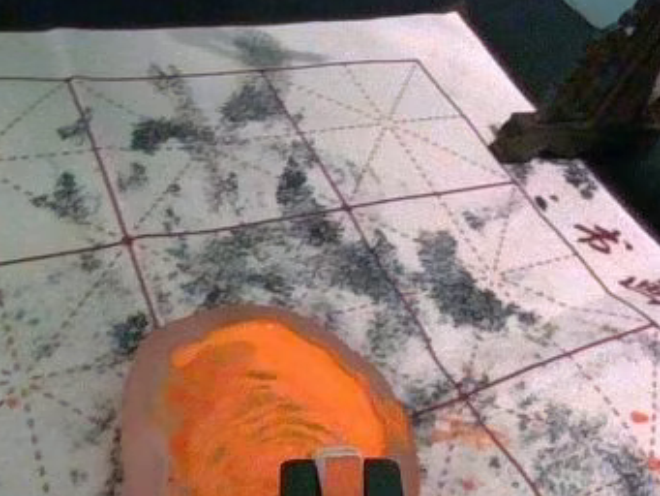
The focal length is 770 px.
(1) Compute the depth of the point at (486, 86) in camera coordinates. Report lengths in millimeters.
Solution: It's about 434 mm away.
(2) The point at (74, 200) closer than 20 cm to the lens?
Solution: No.
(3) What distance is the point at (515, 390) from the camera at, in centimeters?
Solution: Estimated at 28.9 cm.
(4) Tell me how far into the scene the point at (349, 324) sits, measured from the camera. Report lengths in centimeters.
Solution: The point at (349, 324) sits about 29.5 cm away.
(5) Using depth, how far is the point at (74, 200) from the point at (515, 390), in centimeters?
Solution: Just about 18.6 cm.
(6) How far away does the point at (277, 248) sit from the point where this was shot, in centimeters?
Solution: The camera is 31.1 cm from the point at (277, 248).
